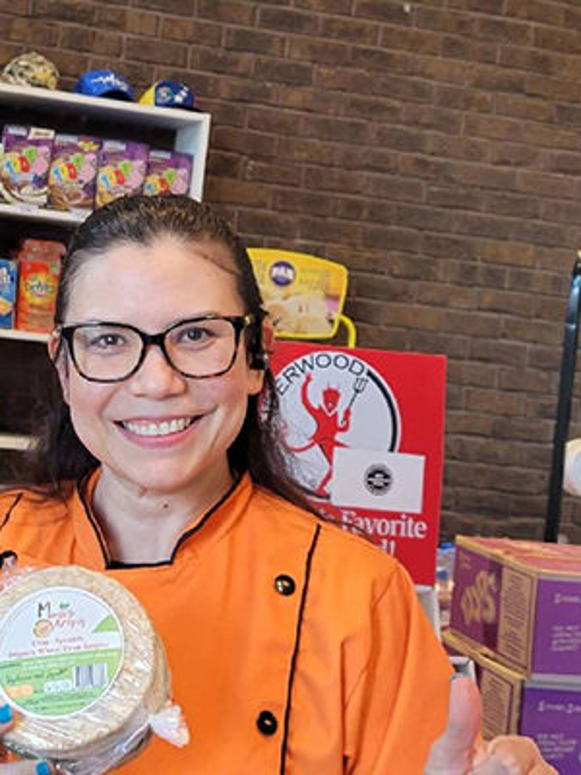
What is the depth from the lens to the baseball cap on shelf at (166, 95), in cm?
409.8
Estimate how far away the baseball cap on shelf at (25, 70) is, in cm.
404.7
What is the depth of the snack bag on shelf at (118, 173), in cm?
402.3
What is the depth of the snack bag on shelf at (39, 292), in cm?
401.6
